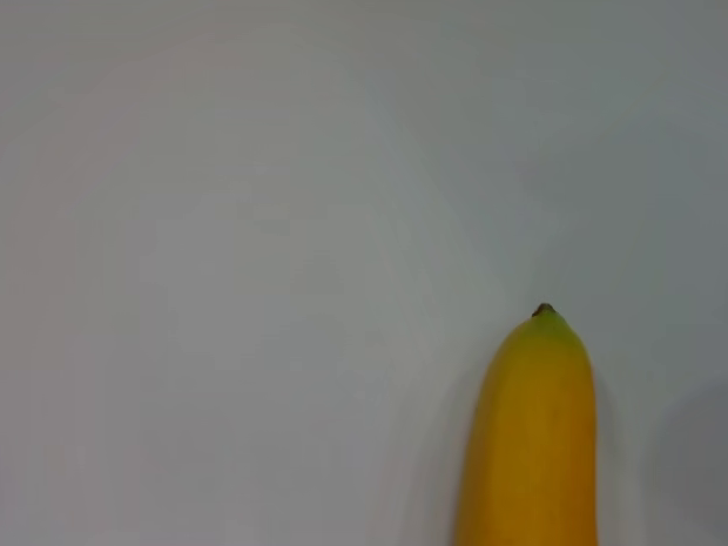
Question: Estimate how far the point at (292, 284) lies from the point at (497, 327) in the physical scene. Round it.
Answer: About 0.08 meters apart.

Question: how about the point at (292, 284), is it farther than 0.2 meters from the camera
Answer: Yep.

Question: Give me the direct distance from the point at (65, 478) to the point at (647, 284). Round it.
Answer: 0.23 meters

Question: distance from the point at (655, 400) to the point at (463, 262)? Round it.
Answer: Straight line: 0.09 meters.

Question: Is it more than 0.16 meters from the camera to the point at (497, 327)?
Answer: Yep.

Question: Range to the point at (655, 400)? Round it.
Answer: About 0.26 meters.

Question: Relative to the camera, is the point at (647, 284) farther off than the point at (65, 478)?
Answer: Yep.

